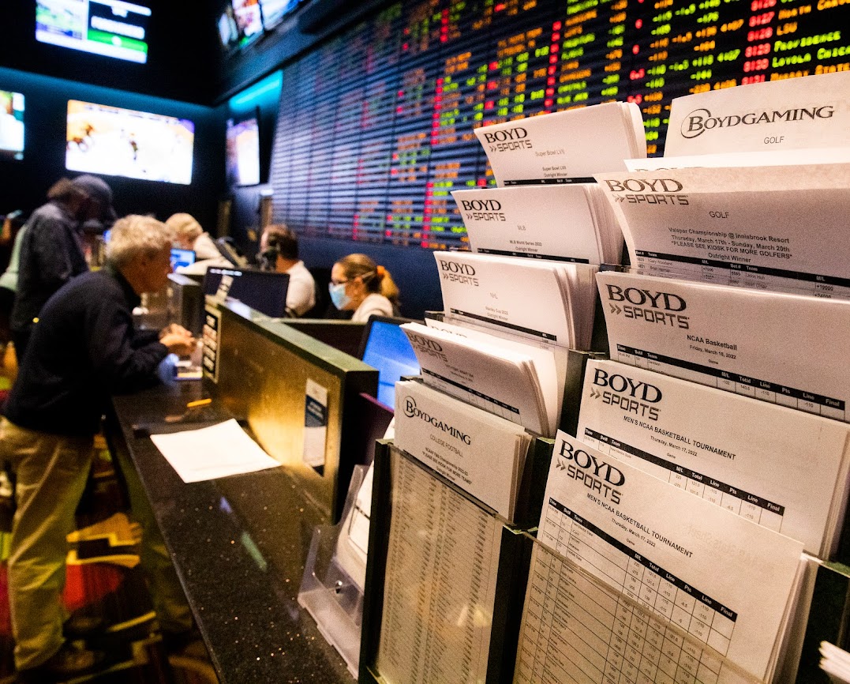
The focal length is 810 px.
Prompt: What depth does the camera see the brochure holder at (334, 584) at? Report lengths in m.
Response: 1.18 meters

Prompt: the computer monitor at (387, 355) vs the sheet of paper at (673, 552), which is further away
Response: the computer monitor

